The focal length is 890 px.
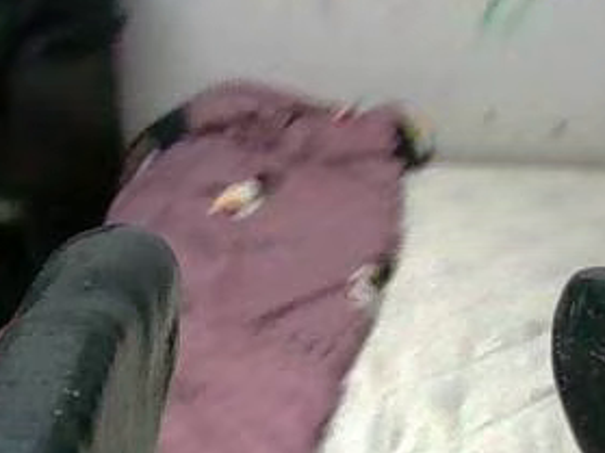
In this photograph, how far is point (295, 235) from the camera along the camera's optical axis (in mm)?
1119

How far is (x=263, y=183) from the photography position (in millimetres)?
1267

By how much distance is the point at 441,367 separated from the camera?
0.881 meters

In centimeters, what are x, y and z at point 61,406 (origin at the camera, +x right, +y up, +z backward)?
(-1.7, -1.3, -6.4)

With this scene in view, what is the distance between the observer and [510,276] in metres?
1.048

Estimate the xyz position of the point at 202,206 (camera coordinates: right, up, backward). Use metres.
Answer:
(-0.135, 0.026, -1.192)

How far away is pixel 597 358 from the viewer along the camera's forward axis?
9.4 centimetres

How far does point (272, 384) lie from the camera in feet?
2.737

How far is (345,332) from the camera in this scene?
0.931m

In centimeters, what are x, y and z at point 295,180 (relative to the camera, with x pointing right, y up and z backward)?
(-1.0, 6.5, -127.1)

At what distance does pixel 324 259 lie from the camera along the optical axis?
41.75 inches

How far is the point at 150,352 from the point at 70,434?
2.3 cm

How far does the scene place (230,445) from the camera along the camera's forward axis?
74.7cm
